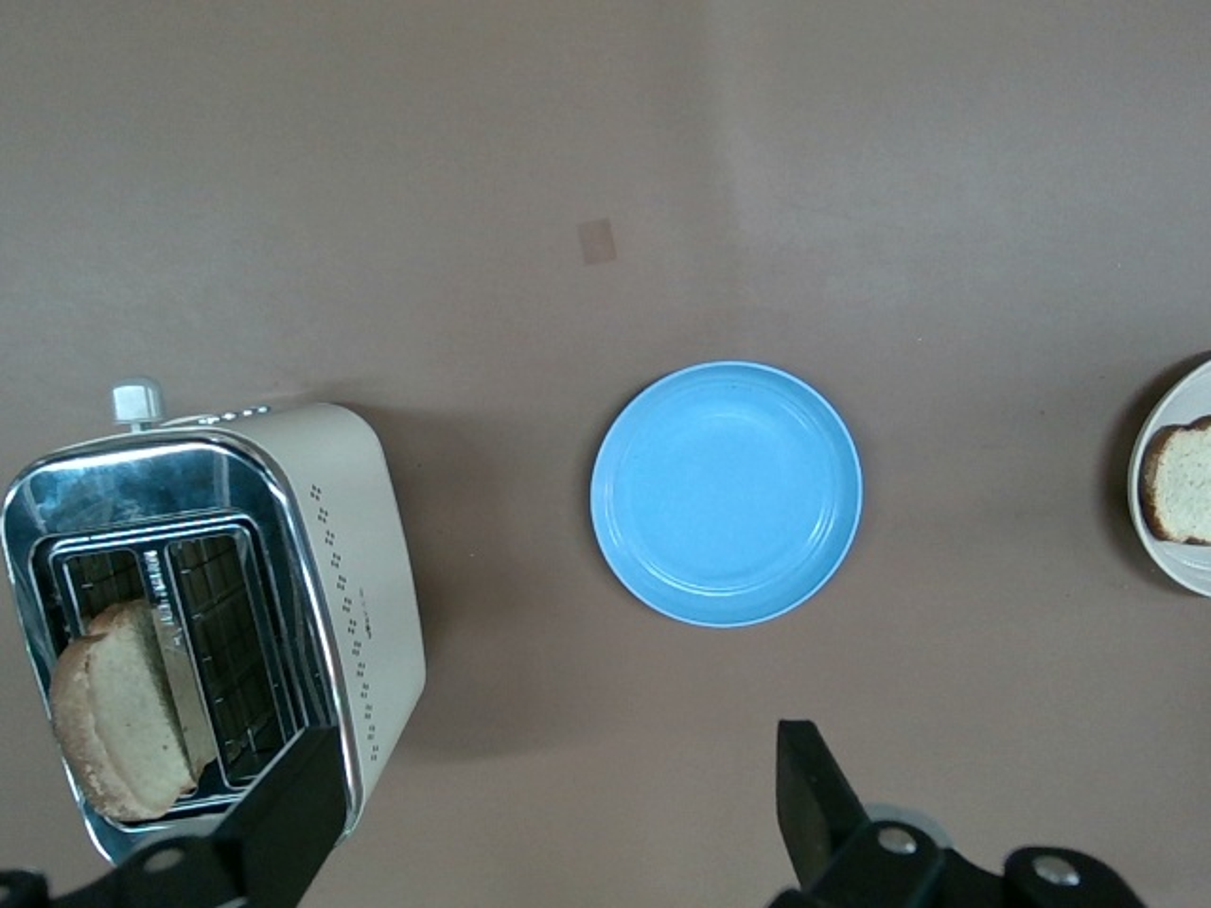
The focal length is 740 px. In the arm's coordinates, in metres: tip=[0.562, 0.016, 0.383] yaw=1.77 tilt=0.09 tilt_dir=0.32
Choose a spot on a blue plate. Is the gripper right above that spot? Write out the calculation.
Blue plate: pixel (725, 496)
Spot straight below the gripper: (591, 452)
Error right in the picture ≈ 0.100 m
Error up in the picture ≈ -0.035 m
Picture right, in the arm's axes = (cos(yaw), sin(yaw)) = (cos(1.77), sin(1.77)) = (-0.198, 0.980)
Picture up, in the arm's axes = (-sin(yaw), cos(yaw)) = (-0.980, -0.198)
Move = error right × picture right + error up × picture up = 0.100 × (-0.198, 0.980) + (-0.035) × (-0.980, -0.198) = (0.015, 0.105) m
Goal = tip + move = (0.562, 0.016) + (0.015, 0.105) = (0.577, 0.121) m
Distance to move = √(0.015² + 0.105²) = 0.106 m
Lined up (within 0.02 m)? 0.106 ≥ 0.02, so no
